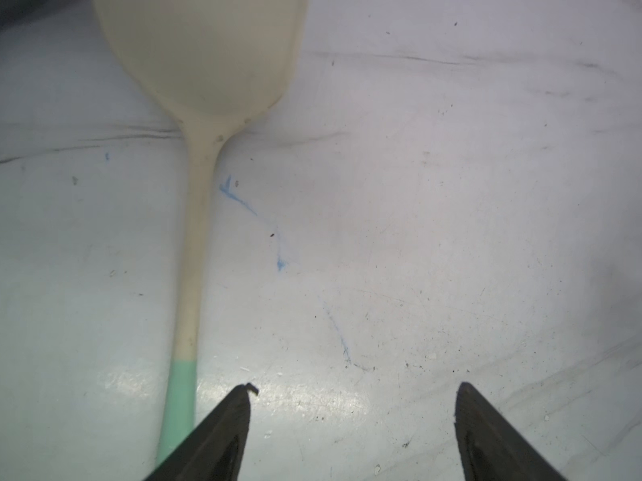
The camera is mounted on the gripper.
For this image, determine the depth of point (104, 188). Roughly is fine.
6 in.
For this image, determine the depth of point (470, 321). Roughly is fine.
10 in.
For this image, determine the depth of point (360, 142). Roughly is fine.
8 in.
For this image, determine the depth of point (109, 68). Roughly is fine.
6 in.
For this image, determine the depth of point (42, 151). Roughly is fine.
5 in.
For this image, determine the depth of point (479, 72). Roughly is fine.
9 in.
